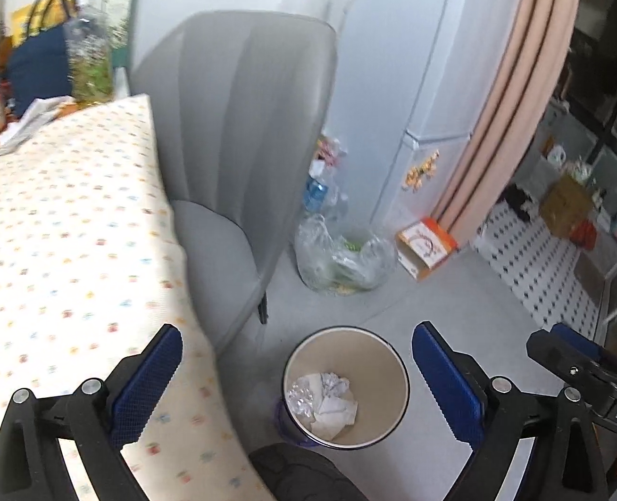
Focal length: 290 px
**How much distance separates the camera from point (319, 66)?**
15.2 inches or so.

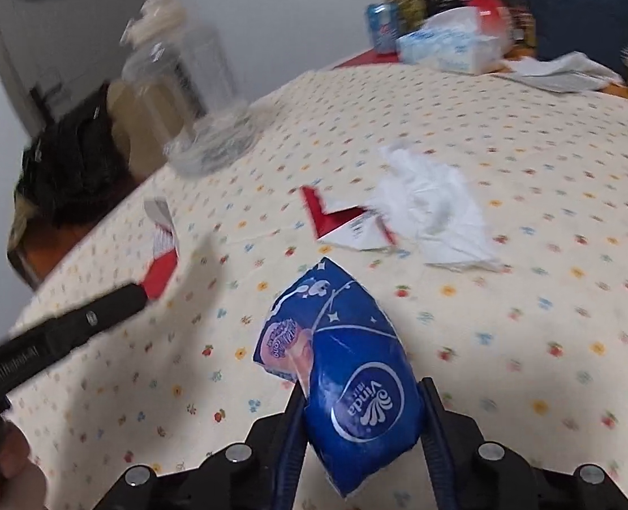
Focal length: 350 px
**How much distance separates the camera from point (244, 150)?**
15.6 inches or so.

